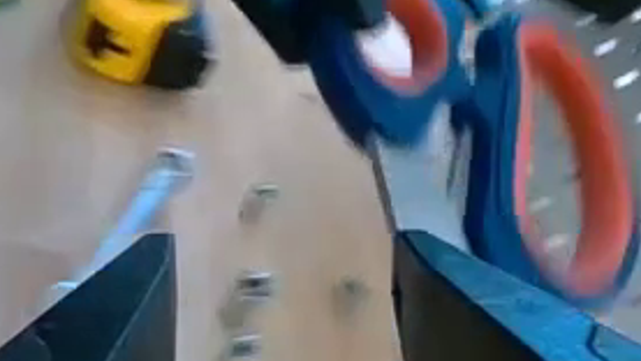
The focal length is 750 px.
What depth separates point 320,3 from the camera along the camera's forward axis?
0.142m

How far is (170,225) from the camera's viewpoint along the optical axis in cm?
39.1

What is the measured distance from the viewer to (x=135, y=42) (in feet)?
1.377

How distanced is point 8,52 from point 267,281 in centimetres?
20.1

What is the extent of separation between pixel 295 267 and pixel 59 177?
13.6 cm

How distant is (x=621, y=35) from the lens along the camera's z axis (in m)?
0.397

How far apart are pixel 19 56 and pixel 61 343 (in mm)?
385

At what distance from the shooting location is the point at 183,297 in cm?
36.7

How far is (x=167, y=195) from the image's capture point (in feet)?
1.320

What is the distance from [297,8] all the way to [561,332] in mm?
91

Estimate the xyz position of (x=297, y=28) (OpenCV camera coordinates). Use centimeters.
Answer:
(-0.5, -3.0, 14.8)

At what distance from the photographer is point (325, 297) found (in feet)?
1.356

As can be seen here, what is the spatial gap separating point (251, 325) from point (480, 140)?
24.9cm

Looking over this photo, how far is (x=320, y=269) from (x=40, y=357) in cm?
35.9

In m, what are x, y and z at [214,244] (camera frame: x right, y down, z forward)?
(-0.058, 0.034, 0.398)

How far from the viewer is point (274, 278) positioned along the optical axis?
404mm

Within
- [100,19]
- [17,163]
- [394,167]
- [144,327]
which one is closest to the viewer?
[144,327]

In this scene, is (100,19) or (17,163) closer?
(17,163)

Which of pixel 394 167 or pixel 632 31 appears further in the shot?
pixel 632 31

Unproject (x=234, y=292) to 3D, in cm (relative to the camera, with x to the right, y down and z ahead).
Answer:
(-4.5, 5.7, 38.4)

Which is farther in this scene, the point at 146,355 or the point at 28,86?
the point at 28,86

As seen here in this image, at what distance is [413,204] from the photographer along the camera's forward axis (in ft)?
0.448

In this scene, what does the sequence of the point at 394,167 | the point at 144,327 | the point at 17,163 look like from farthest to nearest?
the point at 17,163 → the point at 394,167 → the point at 144,327
